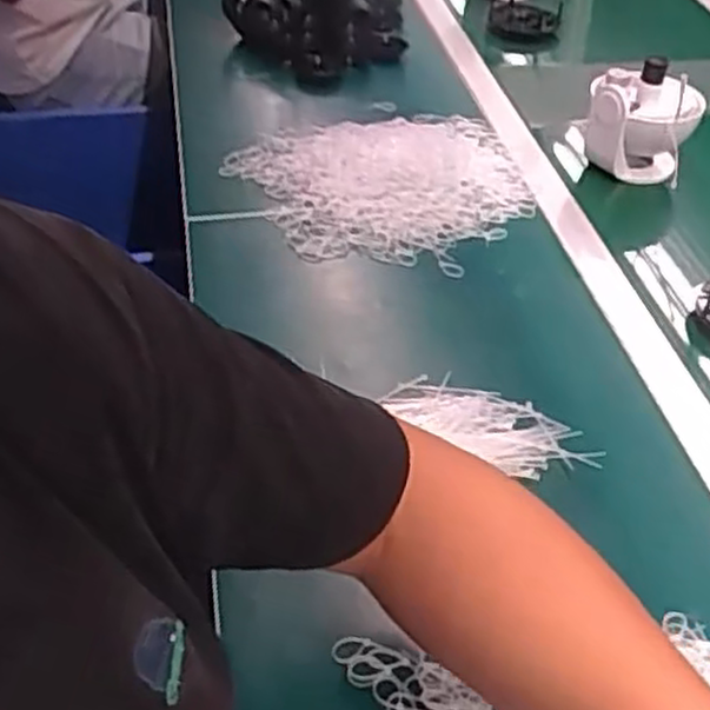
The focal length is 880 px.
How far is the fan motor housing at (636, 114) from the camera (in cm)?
93.6
